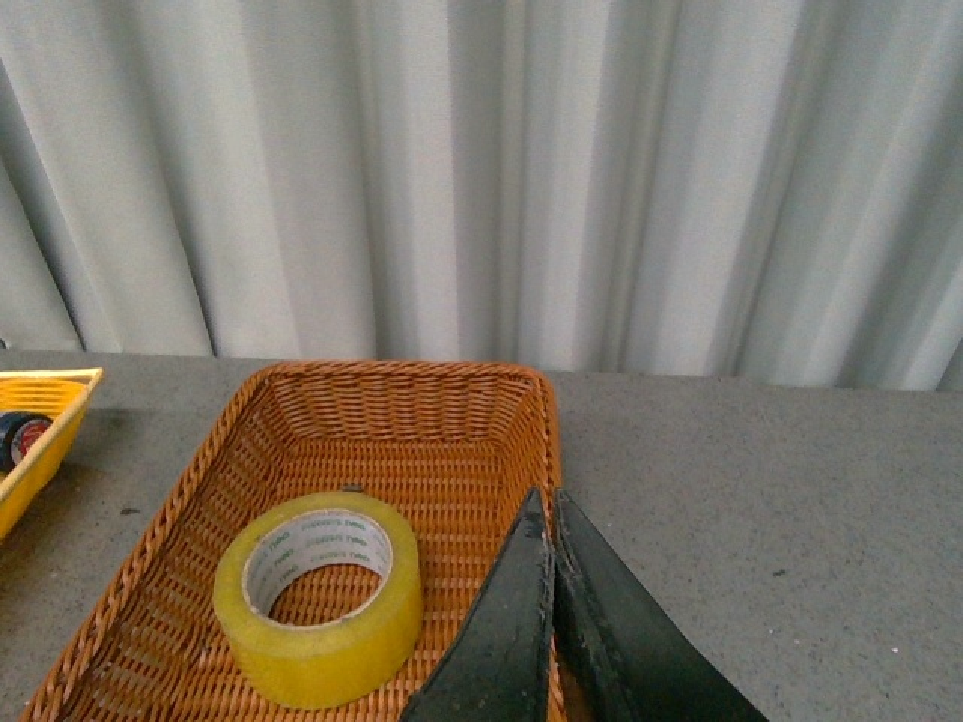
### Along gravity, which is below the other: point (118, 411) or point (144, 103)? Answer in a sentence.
Point (118, 411) is lower.

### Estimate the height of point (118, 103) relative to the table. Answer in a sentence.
It's 257 millimeters up.

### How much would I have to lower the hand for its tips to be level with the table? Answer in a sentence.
I'd estimate 260 millimeters.

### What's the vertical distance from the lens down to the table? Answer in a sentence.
The camera is at 332 millimeters.

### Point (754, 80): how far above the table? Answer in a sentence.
Its height is 278 millimeters.

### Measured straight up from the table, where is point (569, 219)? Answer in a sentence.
It's 159 millimeters up.

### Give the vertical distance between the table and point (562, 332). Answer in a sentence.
Its height is 41 millimeters.

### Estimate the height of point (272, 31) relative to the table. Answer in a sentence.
It's 309 millimeters up.

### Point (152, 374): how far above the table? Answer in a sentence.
It's 0 millimeters up.

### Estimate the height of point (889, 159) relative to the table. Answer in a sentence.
Its height is 222 millimeters.

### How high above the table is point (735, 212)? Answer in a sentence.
It's 173 millimeters up.

